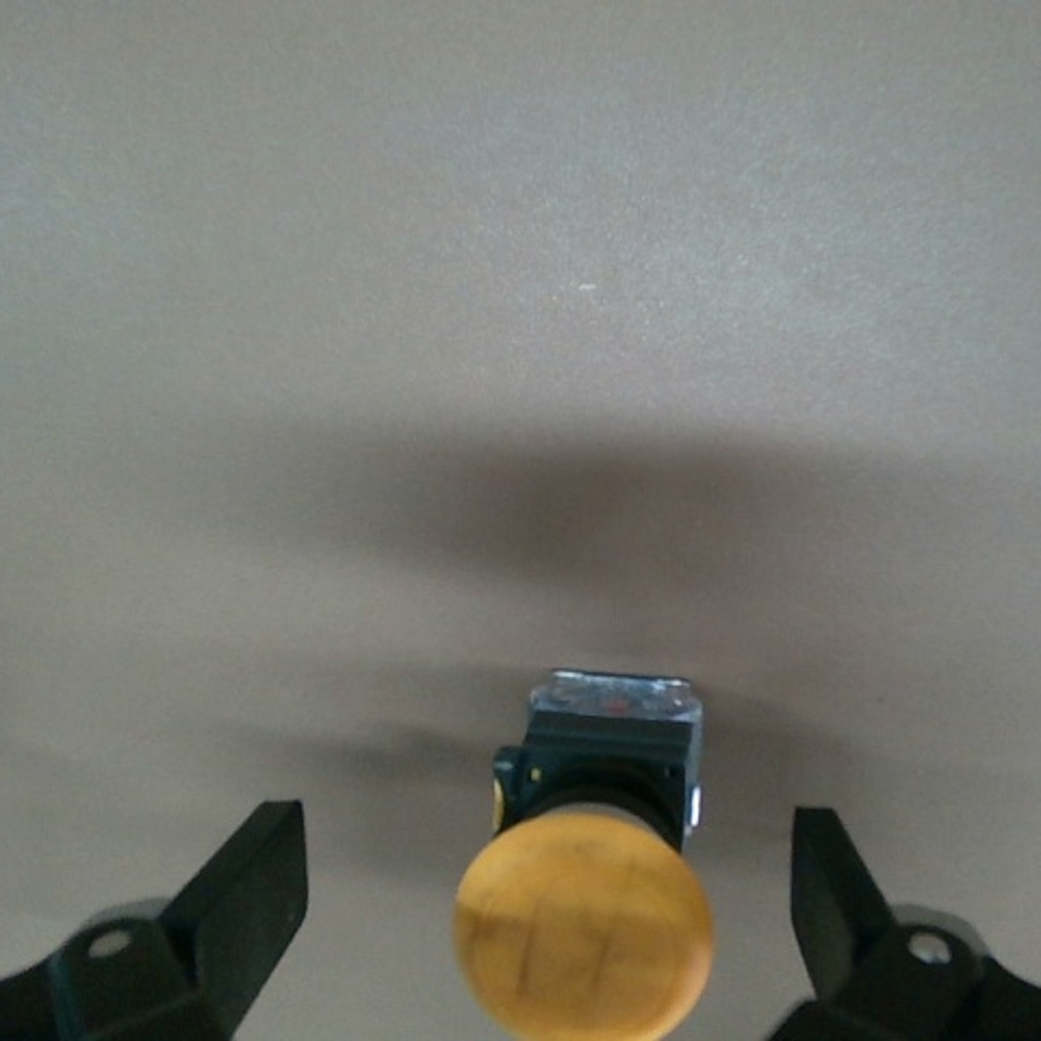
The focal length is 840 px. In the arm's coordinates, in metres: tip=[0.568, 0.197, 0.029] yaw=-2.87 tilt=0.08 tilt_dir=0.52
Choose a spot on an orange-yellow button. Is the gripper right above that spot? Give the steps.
Orange-yellow button: at (580, 933)
Spot straight below the gripper: (557, 829)
Offset right in the image ≈ 0.009 m
Offset up in the image ≈ 0.007 m (measured parallel to the ground, though from here the point appears below the landing spot)
Image right, in the arm's axes = (cos(yaw), sin(yaw)) = (cos(-2.87), sin(-2.87)) = (-0.963, -0.268)
Image up, in the arm's axes = (-sin(yaw), cos(yaw)) = (0.268, -0.963)
Move = offset right * image right + offset up * image up = 0.009 * (-0.963, -0.268) + 0.007 * (0.268, -0.963) = (-0.007, -0.009) m
Target = tip + move = (0.568, 0.197) + (-0.007, -0.009) = (0.561, 0.188) m
Distance to move = sqrt((-0.007)^2 + (-0.009)^2) = 0.011 m
Lined up (within 0.02 m)? 0.011 < 0.02, so yes
